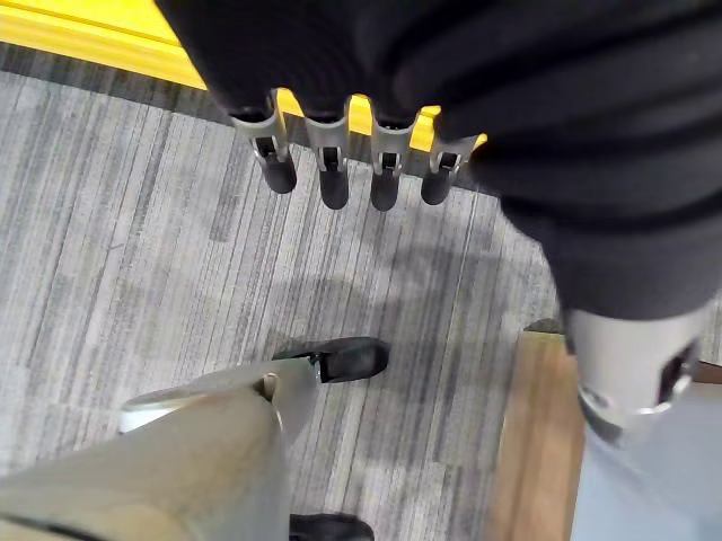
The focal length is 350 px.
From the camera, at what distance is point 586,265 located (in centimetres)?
6.7

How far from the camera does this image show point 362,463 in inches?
22.48

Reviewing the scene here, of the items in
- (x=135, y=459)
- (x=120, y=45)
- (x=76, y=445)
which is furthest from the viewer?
(x=76, y=445)

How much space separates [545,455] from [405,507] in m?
0.231

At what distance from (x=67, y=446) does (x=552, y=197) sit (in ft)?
2.360

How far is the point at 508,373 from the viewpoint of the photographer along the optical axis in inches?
23.05

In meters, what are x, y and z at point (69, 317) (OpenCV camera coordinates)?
(-0.461, 0.040, 0.548)

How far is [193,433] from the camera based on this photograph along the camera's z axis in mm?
160

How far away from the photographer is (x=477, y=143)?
15.2 centimetres

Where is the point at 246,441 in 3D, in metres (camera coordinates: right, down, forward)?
(-0.062, 0.076, 0.181)

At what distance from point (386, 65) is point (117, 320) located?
635 mm

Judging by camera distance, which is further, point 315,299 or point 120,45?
point 315,299

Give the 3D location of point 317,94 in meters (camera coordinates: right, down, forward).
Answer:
(-0.011, -0.042, 0.075)

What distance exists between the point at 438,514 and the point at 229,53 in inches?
25.90

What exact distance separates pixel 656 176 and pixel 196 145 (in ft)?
2.138

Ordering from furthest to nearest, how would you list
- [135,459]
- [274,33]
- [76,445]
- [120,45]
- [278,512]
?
[76,445] → [120,45] → [278,512] → [135,459] → [274,33]

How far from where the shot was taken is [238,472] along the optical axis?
15.5 cm

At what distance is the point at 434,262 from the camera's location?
23.50 inches

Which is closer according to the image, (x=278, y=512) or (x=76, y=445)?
(x=278, y=512)

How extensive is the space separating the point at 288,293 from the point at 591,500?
0.476 m

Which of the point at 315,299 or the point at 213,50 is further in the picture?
the point at 315,299

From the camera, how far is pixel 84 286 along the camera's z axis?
0.553 metres

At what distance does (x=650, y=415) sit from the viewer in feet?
0.350
